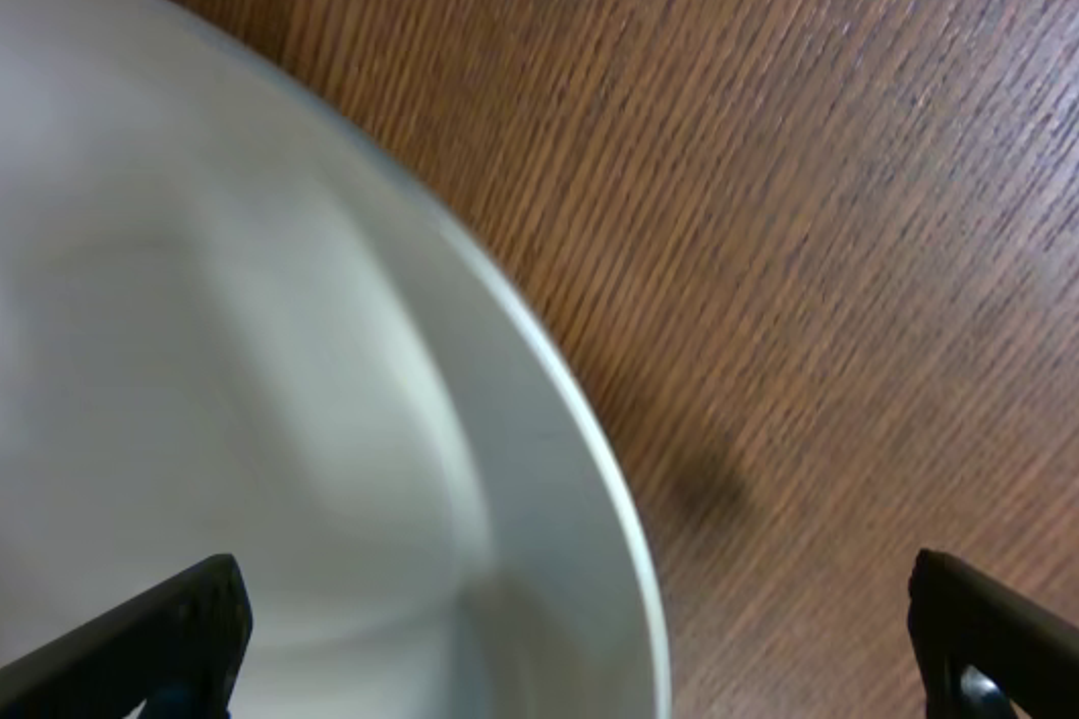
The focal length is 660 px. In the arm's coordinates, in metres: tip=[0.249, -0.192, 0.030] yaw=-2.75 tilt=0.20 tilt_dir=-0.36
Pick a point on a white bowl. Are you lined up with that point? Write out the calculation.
White bowl: at (241, 369)
Spot straight below the gripper: (590, 475)
Offset right in the picture ≈ -0.073 m
Offset up in the picture ≈ 0.016 m
Picture right, in the arm's axes = (cos(yaw), sin(yaw)) = (cos(-2.75), sin(-2.75)) = (-0.924, -0.382)
Picture up, in the arm's axes = (-sin(yaw), cos(yaw)) = (0.382, -0.924)
Move = offset right × picture right + offset up × picture up = -0.073 × (-0.924, -0.382) + 0.016 × (0.382, -0.924) = (0.074, 0.013) m
Target = tip + move = (0.249, -0.192) + (0.074, 0.013) = (0.323, -0.179) m
Distance to move = √(0.074² + 0.013²) = 0.075 m
Lined up (within 0.02 m)? 0.075 ≥ 0.02, so no
